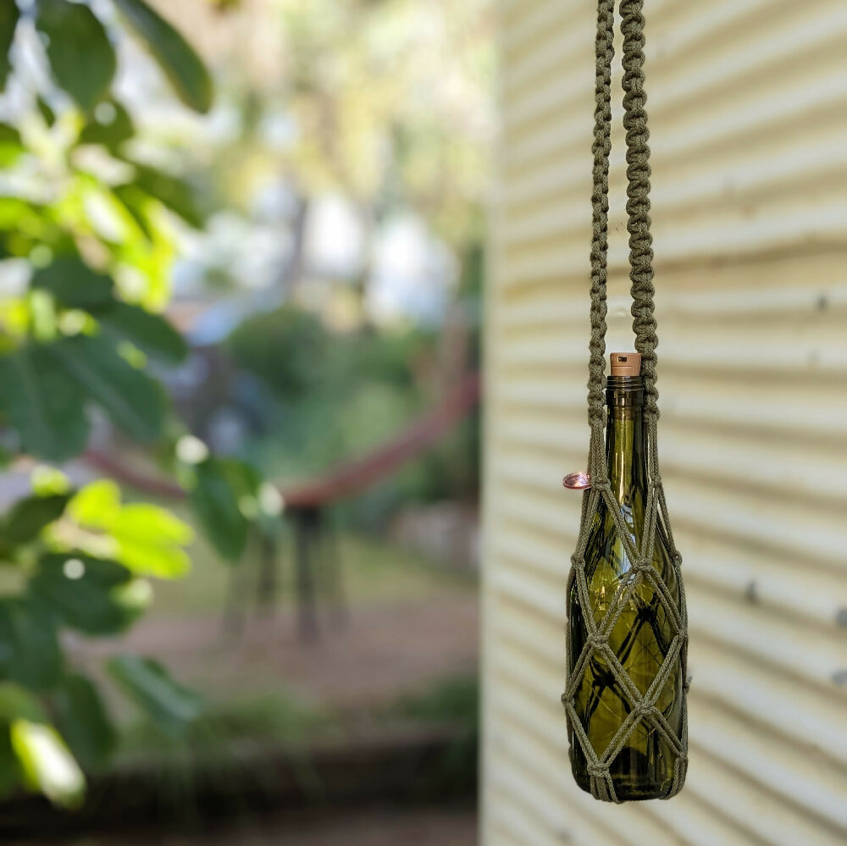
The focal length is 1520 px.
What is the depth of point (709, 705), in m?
1.291
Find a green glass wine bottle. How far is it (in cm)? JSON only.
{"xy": [633, 621], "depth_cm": 102.9}
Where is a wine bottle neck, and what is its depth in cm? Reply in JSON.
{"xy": [626, 437], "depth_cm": 104.0}
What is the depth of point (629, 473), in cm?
104.1
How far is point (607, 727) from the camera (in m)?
1.024
